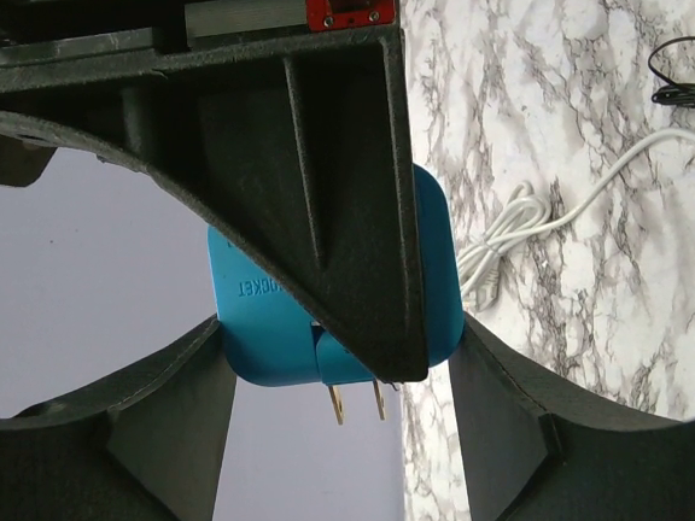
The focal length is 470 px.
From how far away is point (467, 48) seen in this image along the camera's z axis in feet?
2.123

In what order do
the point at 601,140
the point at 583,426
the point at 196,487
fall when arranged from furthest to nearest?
1. the point at 601,140
2. the point at 196,487
3. the point at 583,426

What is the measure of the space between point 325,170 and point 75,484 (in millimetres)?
76

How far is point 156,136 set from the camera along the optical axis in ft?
0.364

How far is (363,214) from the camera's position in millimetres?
111

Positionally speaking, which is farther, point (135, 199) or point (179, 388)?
point (135, 199)

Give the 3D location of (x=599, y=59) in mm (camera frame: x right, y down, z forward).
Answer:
(246, -197, 450)

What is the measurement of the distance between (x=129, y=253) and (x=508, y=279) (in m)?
0.482

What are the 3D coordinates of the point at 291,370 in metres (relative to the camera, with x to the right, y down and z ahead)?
(-0.015, 0.030, 0.131)

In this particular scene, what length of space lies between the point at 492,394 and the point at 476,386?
1.4cm

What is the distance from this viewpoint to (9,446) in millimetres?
52

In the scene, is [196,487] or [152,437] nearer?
[152,437]

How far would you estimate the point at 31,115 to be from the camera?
0.112m

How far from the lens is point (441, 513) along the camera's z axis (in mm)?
642

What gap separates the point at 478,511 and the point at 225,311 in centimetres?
8.1

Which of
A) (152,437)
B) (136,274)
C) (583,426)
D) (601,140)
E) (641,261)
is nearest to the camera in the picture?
(583,426)

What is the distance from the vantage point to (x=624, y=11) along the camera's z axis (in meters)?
0.428

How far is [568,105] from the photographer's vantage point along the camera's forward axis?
481mm

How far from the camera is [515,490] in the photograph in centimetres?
8.1

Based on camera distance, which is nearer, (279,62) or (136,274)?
(279,62)

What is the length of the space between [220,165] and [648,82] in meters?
0.434

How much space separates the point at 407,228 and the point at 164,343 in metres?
0.593

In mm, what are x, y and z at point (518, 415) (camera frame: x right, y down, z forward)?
(29, 27, 80)
